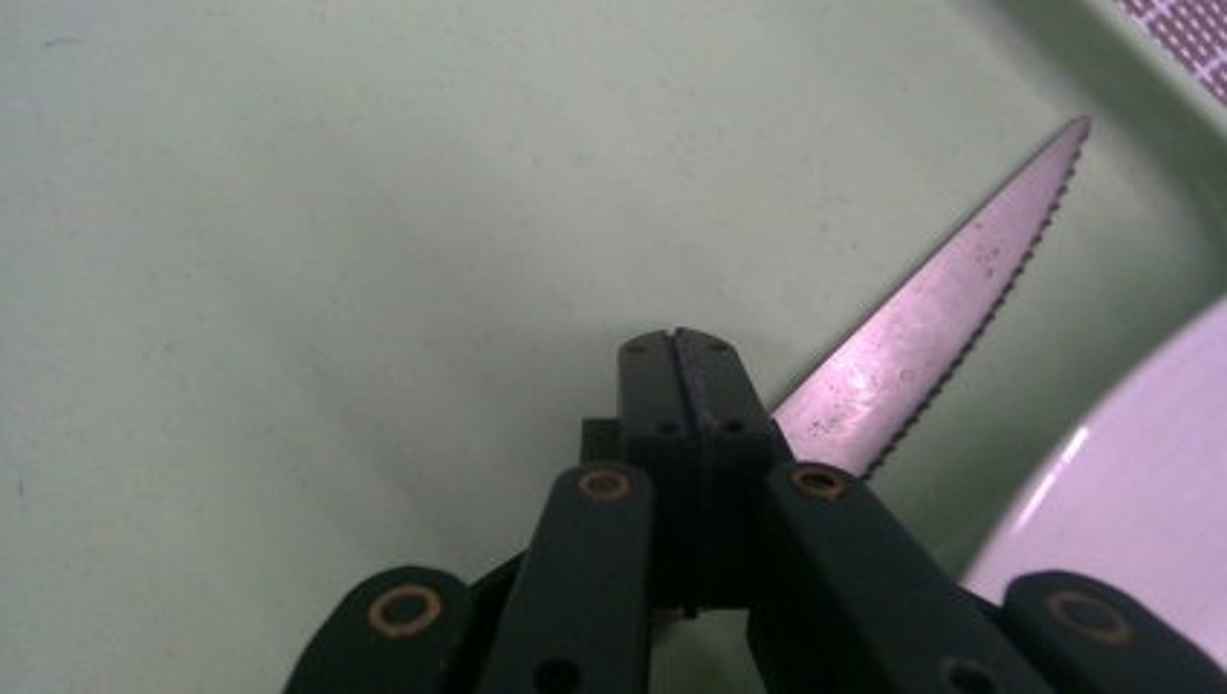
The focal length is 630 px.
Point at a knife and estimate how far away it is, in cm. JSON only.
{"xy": [846, 417], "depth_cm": 10.6}
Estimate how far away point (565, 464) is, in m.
0.112
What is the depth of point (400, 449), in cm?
11.6
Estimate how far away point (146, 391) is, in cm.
12.3
